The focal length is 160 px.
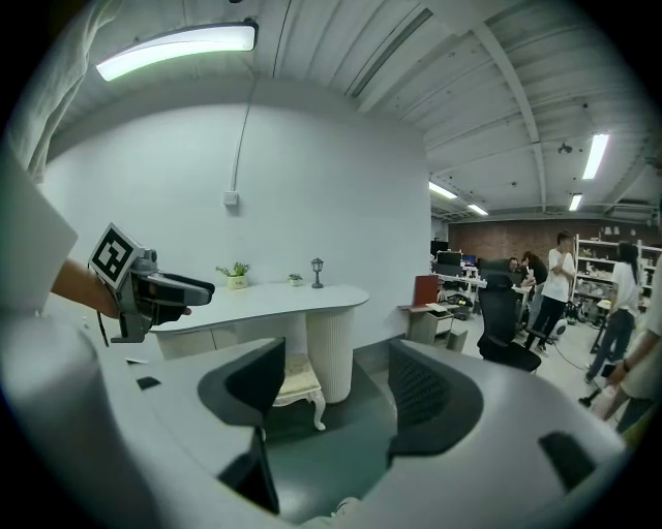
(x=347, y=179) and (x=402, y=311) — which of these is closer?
(x=347, y=179)

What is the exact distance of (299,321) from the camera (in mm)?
1225

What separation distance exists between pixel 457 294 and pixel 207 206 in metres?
4.312

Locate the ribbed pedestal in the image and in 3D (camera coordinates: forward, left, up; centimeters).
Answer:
(329, 351), at (79.5, 2.1, -48.8)

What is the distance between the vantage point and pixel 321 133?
1.104 meters

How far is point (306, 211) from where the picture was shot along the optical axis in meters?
1.139

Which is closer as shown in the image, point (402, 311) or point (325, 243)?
point (325, 243)

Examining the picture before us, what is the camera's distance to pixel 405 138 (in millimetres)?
1462

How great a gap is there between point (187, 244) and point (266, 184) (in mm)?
702

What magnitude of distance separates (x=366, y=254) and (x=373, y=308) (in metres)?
0.542

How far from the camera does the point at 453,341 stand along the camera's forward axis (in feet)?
4.746

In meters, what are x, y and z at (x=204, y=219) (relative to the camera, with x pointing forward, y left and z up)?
(0.873, 0.886, 0.304)

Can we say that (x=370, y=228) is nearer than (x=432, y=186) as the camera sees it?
Yes

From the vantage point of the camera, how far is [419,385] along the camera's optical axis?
6.2 centimetres

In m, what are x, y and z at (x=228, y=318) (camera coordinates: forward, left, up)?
(0.502, 0.393, -0.206)

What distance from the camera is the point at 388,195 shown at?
1.417 metres

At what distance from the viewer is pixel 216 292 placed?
80.7cm

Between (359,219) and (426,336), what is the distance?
137.7cm
